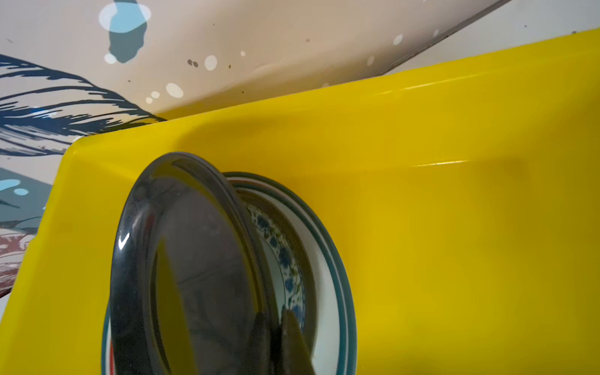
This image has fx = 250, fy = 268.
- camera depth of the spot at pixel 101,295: 20 cm
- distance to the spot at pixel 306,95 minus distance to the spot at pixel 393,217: -6 cm
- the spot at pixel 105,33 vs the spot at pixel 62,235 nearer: The spot at pixel 105,33
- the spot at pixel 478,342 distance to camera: 17 cm
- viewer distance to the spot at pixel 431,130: 16 cm
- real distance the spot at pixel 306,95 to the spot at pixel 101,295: 23 cm
